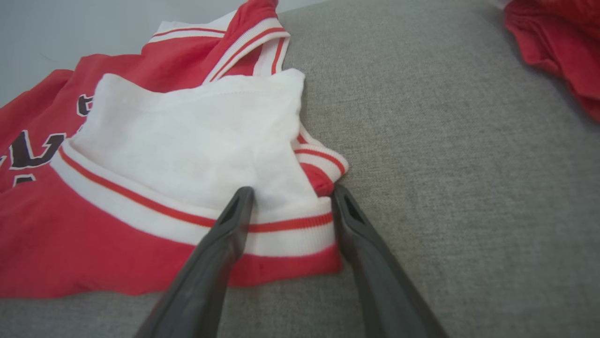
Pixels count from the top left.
Q: Checking: how far is the spot at (237, 195) from my camera right now (centimetres)?
A: 9.8
Q: Checking: how far is the spot at (118, 207) from my camera right now (centimetres)?
A: 11.4
Q: Checking: how far is the spot at (331, 273) from my camera right now (centimetres)?
A: 8.5
Q: Checking: how far is the spot at (293, 187) from my camera right now (centimetres)?
A: 9.7
Q: Checking: how far is the spot at (230, 47) from my camera right now (centimetres)?
A: 16.6
